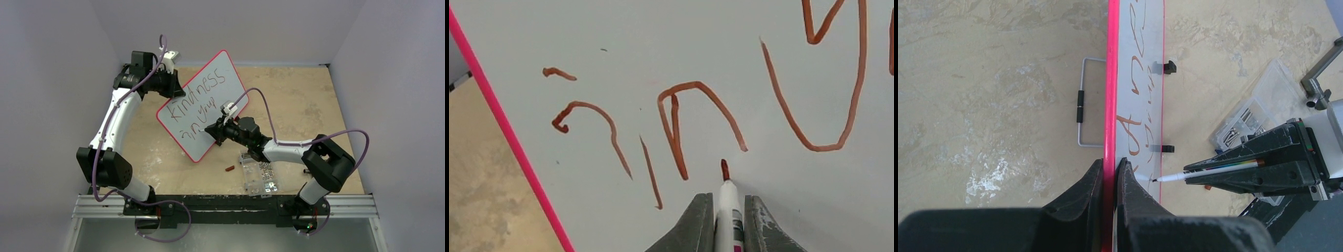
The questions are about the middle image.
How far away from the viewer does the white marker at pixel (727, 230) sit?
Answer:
approximately 122 millimetres
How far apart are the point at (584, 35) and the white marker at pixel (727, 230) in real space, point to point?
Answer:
approximately 100 millimetres
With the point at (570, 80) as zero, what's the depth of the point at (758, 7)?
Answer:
approximately -38 millimetres
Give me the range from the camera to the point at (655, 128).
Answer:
approximately 189 millimetres
